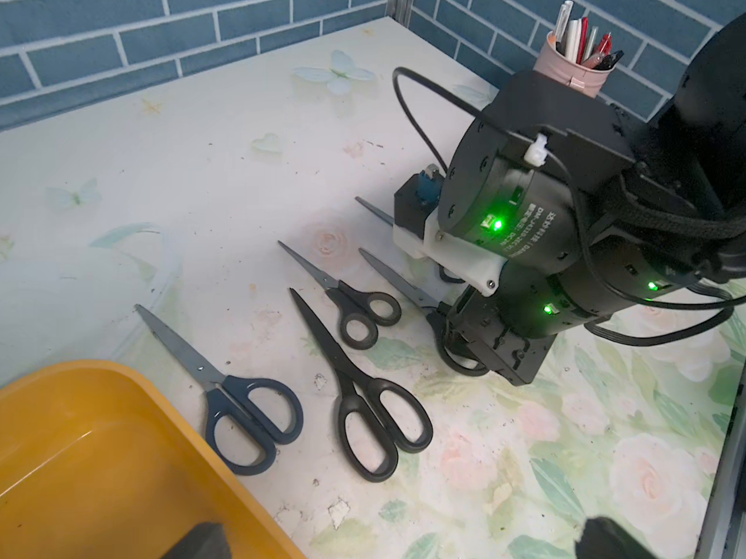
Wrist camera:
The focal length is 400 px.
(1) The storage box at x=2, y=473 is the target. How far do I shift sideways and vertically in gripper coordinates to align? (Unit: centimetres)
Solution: 23.5 cm to the left and 10.2 cm down
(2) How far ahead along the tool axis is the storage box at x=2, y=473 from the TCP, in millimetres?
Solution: 101 mm
